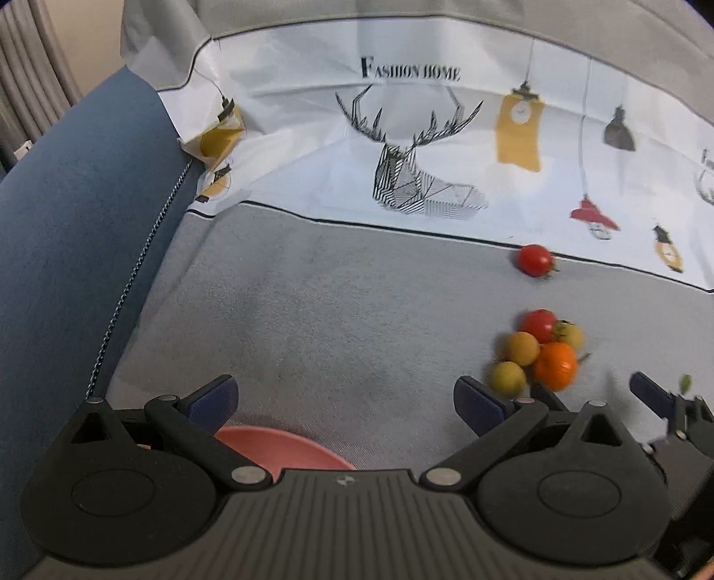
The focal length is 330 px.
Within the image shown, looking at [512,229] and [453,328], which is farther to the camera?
[512,229]

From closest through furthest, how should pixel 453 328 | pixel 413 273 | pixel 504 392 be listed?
pixel 504 392, pixel 453 328, pixel 413 273

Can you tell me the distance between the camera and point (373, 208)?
33.0cm

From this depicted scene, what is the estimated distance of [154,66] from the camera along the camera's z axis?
0.281 metres

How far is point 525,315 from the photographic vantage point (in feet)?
0.865

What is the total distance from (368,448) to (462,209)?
251 millimetres

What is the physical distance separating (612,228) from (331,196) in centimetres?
34.7

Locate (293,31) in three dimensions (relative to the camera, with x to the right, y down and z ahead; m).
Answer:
(-0.065, -0.313, 0.292)

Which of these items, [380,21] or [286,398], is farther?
[380,21]

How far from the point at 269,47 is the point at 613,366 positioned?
1.647 feet

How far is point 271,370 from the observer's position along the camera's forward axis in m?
0.249

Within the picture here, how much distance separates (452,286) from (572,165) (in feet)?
0.891

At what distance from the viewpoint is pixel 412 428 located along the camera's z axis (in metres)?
0.225

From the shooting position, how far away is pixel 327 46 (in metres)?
0.311

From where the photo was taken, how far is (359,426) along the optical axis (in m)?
0.227

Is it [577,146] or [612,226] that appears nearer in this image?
[612,226]

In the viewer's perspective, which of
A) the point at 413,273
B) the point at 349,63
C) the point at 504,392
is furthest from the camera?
the point at 349,63

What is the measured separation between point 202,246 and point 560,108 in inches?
18.26

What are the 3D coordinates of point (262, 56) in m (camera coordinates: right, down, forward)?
(-0.104, -0.292, 0.313)

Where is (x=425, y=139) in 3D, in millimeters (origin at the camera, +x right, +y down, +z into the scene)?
(93, -192, 361)

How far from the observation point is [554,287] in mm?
275

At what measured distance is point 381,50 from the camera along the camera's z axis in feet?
1.025

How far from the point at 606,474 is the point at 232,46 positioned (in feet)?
1.513
